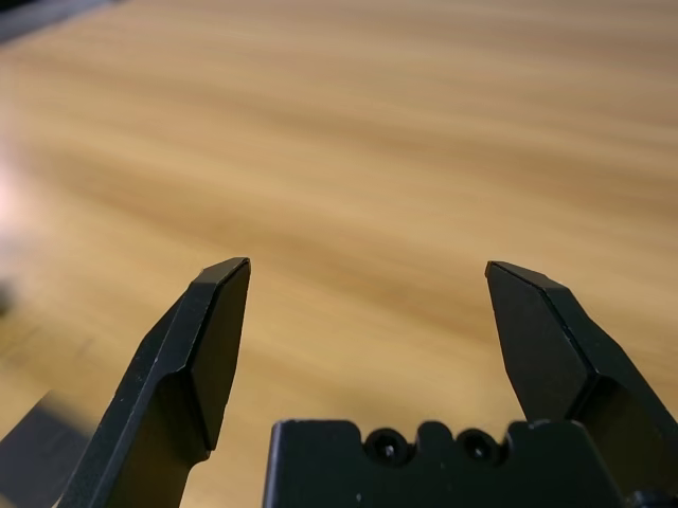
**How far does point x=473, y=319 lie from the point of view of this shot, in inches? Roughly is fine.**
About 10 in.

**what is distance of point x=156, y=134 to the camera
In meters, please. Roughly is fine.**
About 0.47 m.

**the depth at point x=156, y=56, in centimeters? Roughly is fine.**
About 66 cm.

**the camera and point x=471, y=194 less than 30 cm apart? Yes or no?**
No.

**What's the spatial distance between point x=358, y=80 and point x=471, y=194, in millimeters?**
About 258 mm.

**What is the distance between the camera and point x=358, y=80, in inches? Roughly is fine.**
About 21 in.

